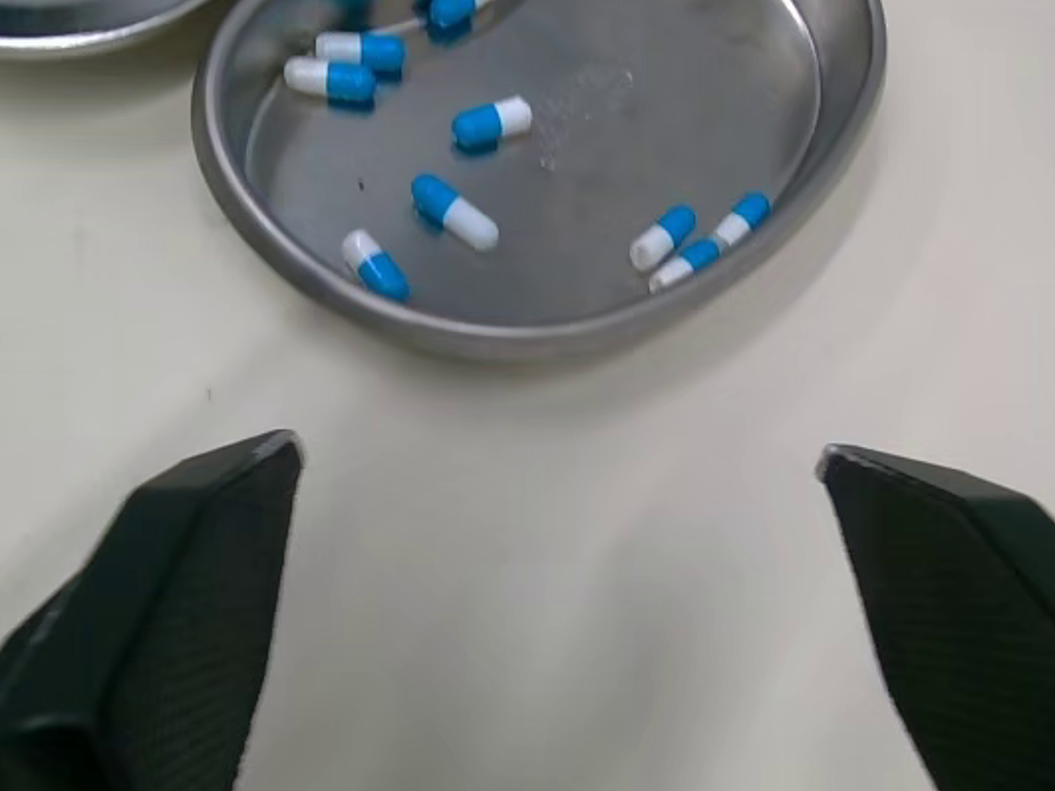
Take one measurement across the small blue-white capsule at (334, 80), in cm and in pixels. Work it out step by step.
Real size ≈ 2.1 cm
Opposite edges: (284, 72), (376, 87)
Size in the image = √((376 − 284)² + (87 − 72)²) = 93 px
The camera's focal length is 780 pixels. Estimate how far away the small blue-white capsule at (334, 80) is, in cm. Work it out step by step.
Depth = focal length × real size / size in the image = 780 × 2.1 / 93 = 17.6 cm
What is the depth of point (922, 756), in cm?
8.0
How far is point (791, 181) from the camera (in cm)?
19.1
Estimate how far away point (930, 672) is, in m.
0.08
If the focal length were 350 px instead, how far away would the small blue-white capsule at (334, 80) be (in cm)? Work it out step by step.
Depth = focal length × real size / size in the image = 350 × 2.1 / 93 = 7.9 cm
